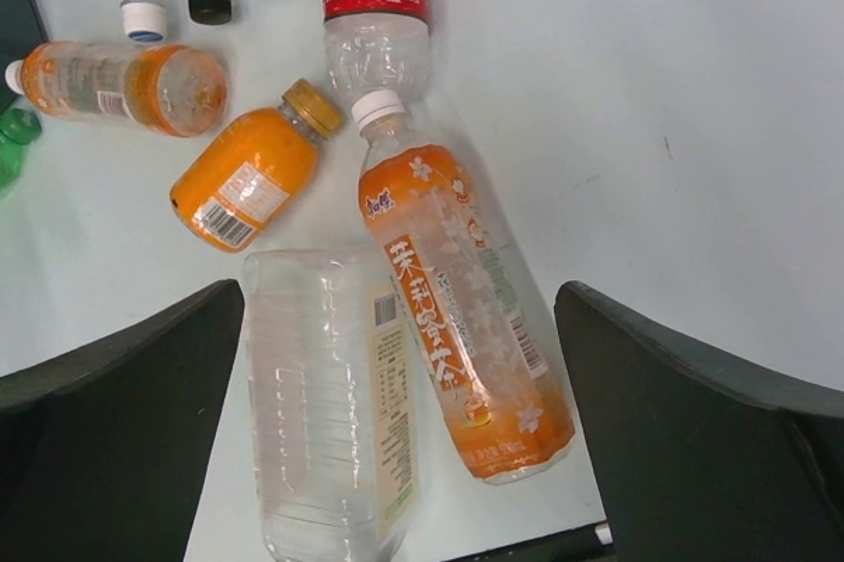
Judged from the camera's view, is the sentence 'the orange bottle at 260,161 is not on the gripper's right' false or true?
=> true
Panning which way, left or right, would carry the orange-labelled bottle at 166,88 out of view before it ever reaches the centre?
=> right
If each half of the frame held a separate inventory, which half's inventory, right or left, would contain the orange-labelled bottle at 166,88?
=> left
